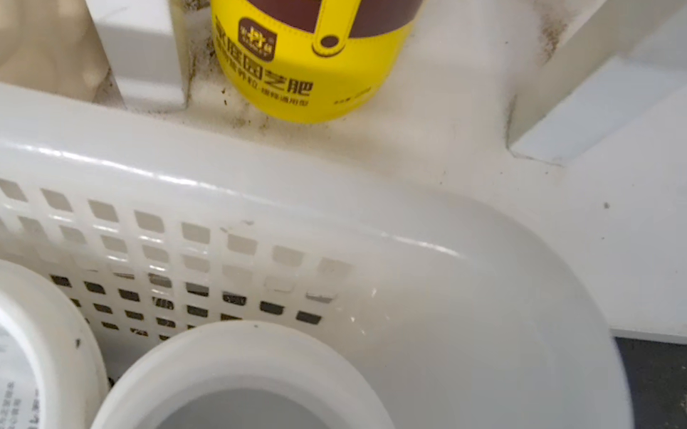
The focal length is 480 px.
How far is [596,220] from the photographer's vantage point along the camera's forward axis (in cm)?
21.5

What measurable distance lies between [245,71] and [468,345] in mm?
112

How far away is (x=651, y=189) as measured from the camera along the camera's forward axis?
224 mm

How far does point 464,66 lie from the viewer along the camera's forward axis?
22.2cm

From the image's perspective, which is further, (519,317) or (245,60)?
(245,60)

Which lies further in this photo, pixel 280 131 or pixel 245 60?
pixel 280 131

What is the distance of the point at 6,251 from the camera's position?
115 millimetres

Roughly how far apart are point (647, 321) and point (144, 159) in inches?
7.80

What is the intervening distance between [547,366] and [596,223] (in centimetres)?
13.2

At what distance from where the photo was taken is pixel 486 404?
10.7 centimetres

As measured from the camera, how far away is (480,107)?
8.60 inches

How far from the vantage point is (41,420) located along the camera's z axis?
86 mm

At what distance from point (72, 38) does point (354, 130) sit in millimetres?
108

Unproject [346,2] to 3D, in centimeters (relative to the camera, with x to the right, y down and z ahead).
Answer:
(-0.1, -5.1, 13.5)

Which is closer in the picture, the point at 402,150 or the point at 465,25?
the point at 402,150

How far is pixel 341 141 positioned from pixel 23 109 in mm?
129

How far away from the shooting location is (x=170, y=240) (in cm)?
10.5

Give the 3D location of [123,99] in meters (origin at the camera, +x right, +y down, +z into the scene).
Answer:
(-0.085, -0.041, 0.177)

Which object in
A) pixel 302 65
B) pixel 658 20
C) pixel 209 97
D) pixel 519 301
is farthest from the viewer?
pixel 209 97

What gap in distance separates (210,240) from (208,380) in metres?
0.03

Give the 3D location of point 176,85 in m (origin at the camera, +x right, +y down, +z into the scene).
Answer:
(-0.062, -0.044, 0.172)

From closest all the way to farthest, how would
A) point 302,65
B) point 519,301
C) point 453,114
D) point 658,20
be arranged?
point 658,20 → point 519,301 → point 302,65 → point 453,114

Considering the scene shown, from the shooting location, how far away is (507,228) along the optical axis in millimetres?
102
